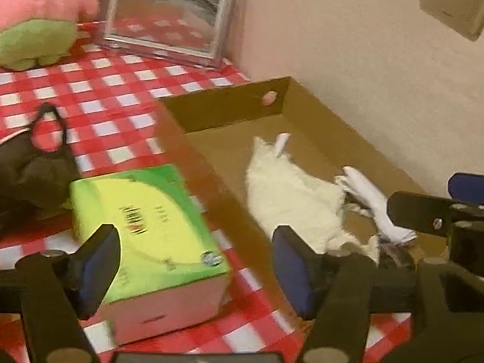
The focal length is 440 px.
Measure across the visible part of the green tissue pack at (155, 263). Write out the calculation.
Actual size ≈ 14.2 cm
Endpoints: (129, 170), (174, 330)
Size in the image = sqrt((174 - 129)^2 + (330 - 170)^2) = 166 px
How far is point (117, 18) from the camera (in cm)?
70.3
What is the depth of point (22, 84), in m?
0.610
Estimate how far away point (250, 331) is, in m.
0.352
